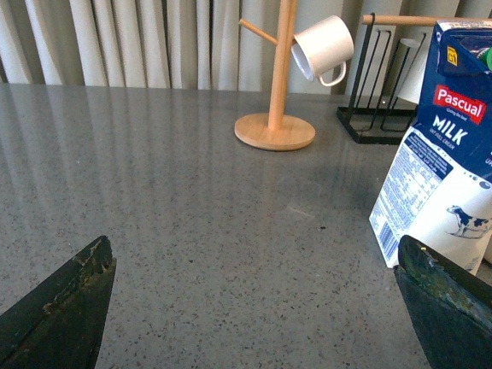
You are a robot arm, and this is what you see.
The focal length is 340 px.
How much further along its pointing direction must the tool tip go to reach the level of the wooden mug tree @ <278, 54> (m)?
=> Around 0.41 m forward.
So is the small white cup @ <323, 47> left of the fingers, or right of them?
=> The answer is right.
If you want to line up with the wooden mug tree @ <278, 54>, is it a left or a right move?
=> Should be right.
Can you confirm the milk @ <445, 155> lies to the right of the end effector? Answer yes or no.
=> Yes.
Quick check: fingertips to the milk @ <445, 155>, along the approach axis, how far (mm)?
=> 147 mm ahead.
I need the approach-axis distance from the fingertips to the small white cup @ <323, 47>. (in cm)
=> The small white cup @ <323, 47>: 40 cm.
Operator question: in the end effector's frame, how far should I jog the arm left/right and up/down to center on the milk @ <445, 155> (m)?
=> Shift 0.16 m right and 0.05 m down.
